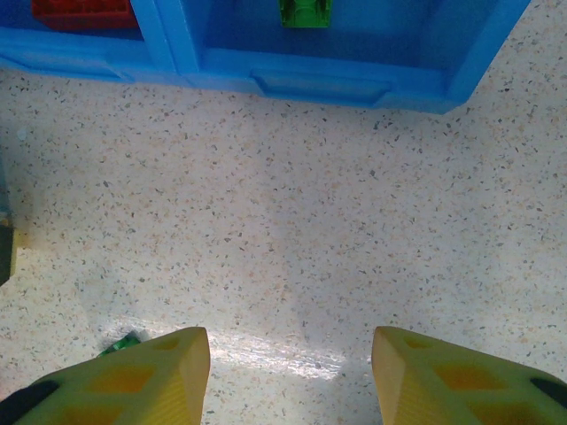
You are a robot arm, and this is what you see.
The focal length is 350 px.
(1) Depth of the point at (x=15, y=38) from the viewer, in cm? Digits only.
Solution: 19.0
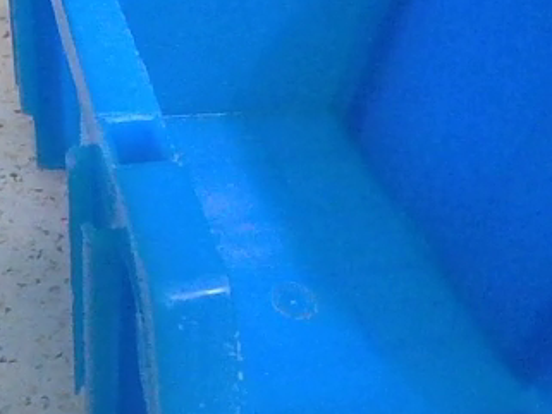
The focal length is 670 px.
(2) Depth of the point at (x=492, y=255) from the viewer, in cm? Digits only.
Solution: 23.2
